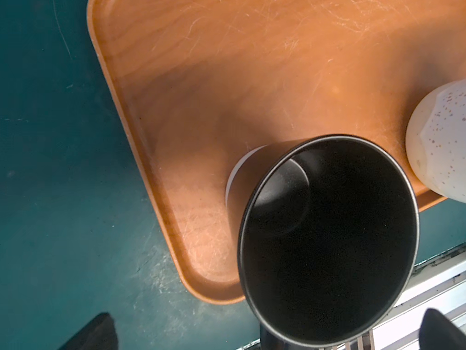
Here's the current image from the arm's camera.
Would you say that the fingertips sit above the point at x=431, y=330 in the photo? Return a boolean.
True.

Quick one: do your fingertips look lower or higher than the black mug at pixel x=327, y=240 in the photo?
The fingertips are lower in the photo.

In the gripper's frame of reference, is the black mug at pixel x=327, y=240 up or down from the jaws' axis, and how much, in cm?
It's 5.8 cm down.

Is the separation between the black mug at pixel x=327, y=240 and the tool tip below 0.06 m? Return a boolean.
False

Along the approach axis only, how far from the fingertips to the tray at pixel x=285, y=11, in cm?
17.5 cm along the approach axis.

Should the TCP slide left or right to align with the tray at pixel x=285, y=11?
Pretty sure it's right.

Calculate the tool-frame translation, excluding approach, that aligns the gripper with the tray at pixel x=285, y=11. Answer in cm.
The gripper should go 1.2 cm right and 5.8 cm up.

